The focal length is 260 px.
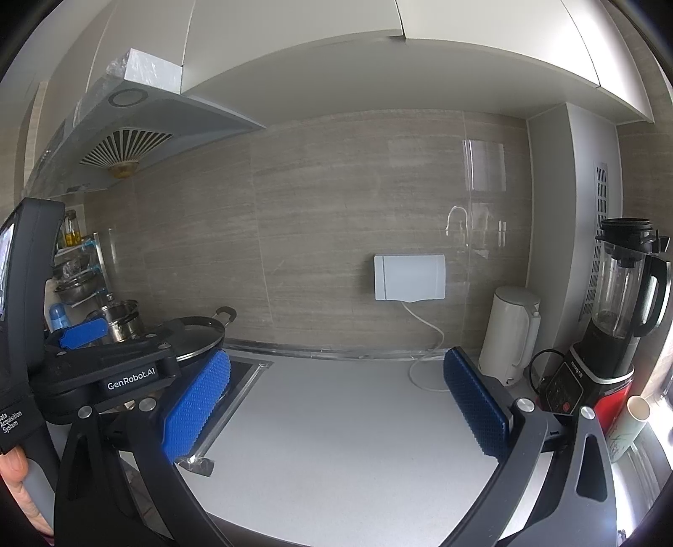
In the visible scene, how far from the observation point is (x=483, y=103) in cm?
43.4

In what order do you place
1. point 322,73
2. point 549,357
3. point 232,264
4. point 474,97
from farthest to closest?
point 232,264 > point 549,357 > point 474,97 > point 322,73

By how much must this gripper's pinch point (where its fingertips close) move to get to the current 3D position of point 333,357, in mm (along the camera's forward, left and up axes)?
(671, 6, -222)

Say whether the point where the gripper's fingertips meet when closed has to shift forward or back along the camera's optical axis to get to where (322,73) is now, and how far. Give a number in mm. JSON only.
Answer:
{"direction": "forward", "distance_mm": 203}

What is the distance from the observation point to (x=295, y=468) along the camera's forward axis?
1.371 ft

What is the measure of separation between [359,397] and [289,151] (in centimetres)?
68.8

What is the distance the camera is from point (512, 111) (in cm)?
44.4

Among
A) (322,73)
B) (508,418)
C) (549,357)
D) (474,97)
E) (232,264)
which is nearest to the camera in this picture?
(508,418)

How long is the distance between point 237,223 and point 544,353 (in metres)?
0.952

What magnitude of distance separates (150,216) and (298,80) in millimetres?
798

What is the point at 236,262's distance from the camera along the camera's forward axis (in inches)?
30.69

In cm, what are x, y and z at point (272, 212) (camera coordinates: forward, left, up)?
(70.7, 17.8, 18.5)

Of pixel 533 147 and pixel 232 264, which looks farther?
pixel 232 264

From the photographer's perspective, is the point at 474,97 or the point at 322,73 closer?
the point at 322,73

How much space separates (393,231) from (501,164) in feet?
1.199

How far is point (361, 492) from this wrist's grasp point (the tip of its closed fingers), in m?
0.429

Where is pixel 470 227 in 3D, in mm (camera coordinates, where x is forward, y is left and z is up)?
(616, -362, 132)

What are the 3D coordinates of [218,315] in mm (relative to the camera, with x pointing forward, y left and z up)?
(796, 391, -128)

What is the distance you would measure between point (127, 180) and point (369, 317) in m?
1.122

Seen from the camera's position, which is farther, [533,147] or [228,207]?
[228,207]

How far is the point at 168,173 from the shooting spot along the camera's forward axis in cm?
73.1

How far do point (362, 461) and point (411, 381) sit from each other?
29.3 cm

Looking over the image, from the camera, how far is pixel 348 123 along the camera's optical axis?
0.594 metres

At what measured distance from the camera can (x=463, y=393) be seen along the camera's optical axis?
0.089 metres

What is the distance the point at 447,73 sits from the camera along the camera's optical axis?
31.3cm

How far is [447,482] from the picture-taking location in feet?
1.116

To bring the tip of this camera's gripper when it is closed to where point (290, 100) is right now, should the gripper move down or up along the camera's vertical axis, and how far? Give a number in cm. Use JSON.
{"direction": "up", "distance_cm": 41.4}
